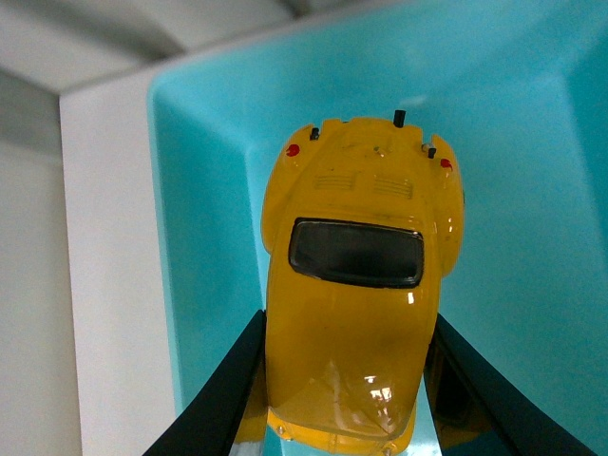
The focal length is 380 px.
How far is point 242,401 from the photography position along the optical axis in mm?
68

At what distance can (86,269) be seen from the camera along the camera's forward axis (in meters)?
0.318

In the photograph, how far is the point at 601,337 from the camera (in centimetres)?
22.2

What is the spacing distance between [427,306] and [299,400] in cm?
3.4

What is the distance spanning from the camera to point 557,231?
0.232 m

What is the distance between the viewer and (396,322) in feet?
0.245

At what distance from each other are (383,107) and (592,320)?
0.181 meters

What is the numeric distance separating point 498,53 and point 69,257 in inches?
14.39

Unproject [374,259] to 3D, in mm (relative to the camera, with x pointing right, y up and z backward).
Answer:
(14, -5, -73)

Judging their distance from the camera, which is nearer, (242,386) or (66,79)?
(242,386)

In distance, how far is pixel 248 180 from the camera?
0.278 meters

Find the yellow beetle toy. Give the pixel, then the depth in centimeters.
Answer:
[352,275], 7.4 centimeters

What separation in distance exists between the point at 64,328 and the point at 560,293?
38.0 centimetres

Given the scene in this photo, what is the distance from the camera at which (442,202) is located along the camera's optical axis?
8.1cm

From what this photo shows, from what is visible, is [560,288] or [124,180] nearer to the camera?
[560,288]

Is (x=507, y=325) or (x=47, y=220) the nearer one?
(x=507, y=325)

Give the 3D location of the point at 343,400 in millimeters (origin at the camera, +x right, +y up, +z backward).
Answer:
(8, -35, -80)

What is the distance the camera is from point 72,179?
327 millimetres
